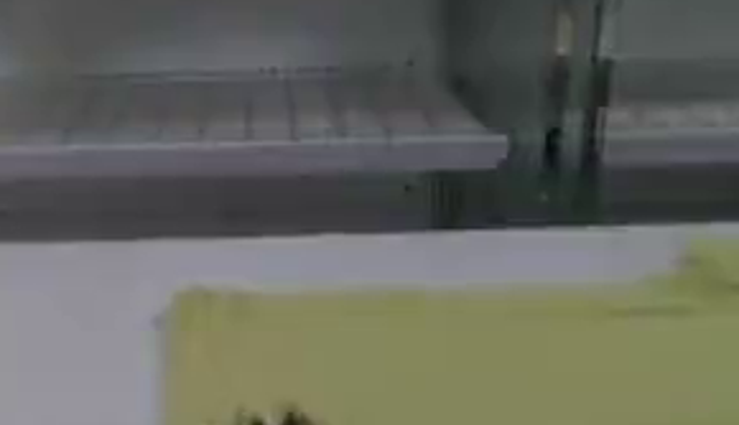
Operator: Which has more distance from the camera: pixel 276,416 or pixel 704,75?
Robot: pixel 704,75
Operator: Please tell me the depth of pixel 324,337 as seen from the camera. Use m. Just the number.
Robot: 0.411
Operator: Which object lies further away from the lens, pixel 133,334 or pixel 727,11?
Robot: pixel 727,11
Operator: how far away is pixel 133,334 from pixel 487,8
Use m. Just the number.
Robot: 0.799
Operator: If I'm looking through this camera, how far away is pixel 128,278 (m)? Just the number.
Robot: 0.471
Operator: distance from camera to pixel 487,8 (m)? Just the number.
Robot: 1.097
